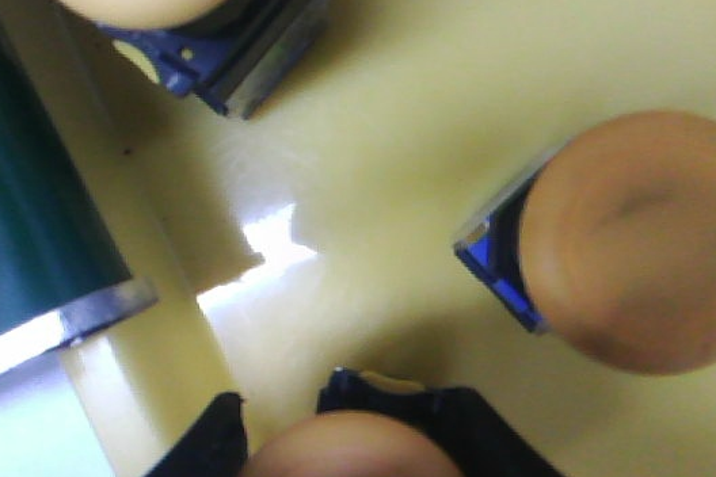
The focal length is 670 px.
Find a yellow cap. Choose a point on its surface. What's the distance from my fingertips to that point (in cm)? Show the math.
Where the fingertips would meet: pixel (359, 443), depth ~ 11.7 cm
Yellow cap: pixel (650, 236), depth ~ 9.4 cm
Ahead = object depth - fingertip depth = 9.4 - 11.7 = -2.3 cm
Right of the fingertips ~ 4.0 cm
Down from the fingertips ~ -3.5 cm
Total distance = sqrt(ahead**2 + right**2 + down**2) = sqrt((-2.3)**2 + 4.0**2 + (-3.5)**2) = 5.8 cm
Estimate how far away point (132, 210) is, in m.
0.167
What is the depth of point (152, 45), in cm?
13.2
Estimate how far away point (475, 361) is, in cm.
17.3
